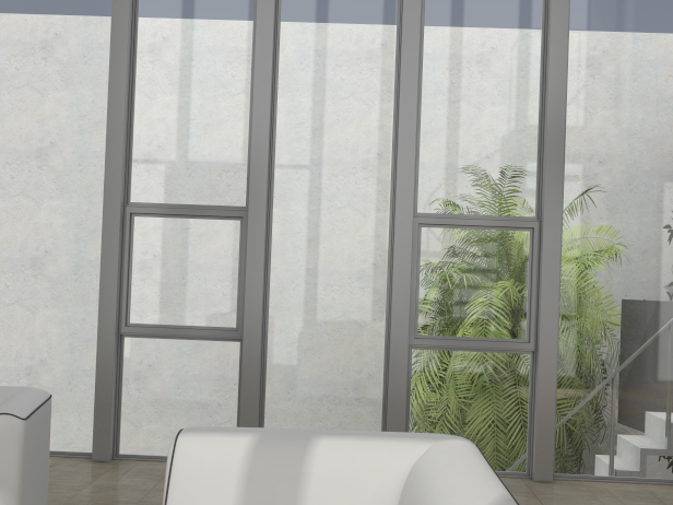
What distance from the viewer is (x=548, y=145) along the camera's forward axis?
6.00 m

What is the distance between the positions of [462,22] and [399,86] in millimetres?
577

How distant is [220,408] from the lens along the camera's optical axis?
6116 mm

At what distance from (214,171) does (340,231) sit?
0.89 m

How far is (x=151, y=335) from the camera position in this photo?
6105 mm

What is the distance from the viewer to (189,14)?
20.3 ft

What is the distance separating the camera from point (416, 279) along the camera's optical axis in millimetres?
6106

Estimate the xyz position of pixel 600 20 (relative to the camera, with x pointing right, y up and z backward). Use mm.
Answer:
(1662, 1463, -6133)

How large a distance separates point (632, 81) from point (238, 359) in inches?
119

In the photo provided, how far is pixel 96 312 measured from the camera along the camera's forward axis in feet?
20.2

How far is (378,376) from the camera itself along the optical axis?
6.10 m

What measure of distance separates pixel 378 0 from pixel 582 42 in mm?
1315

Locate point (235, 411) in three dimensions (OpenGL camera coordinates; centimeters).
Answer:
(-64, -101, -611)

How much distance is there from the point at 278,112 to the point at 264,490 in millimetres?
3673

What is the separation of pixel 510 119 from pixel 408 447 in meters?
3.63

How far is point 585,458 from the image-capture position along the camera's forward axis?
605 centimetres

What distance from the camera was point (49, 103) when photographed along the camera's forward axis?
620 centimetres

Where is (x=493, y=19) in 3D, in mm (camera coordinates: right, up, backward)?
(991, 1475, -6150)
